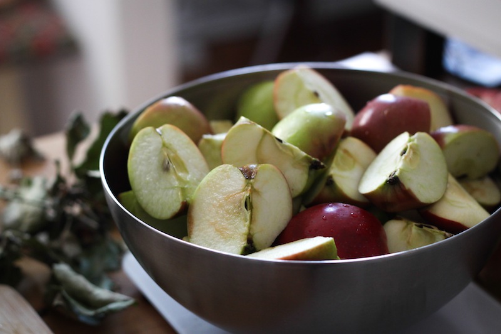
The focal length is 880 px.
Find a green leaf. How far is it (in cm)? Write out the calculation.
Position in the image: (86, 296)
Edges: (56, 281), (119, 310)
Size in pixels = √((119 - 56)² + (310 - 281)²) = 69 px
True size ≈ 4.9 cm
Distance from the camera = focal length × true size / size in pixels = 880 × 4.9 / 69 = 62.5 cm
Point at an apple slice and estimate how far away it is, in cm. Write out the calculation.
Position in the image: (340, 228)
Edges: (289, 222), (385, 237)
Size in pixels = √((385 - 289)² + (237 - 222)²) = 97 px
True size ≈ 5.8 cm
Distance from the camera = focal length × true size / size in pixels = 880 × 5.8 / 97 = 52.6 cm
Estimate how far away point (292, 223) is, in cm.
53.5
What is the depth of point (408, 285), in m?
0.490
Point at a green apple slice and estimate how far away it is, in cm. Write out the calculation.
Position in the image: (240, 208)
Edges: (188, 229), (287, 188)
Size in pixels = √((287 - 188)² + (229 - 188)²) = 107 px
True size ≈ 6.4 cm
Distance from the camera = focal length × true size / size in pixels = 880 × 6.4 / 107 = 52.6 cm
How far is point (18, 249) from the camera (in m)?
0.658
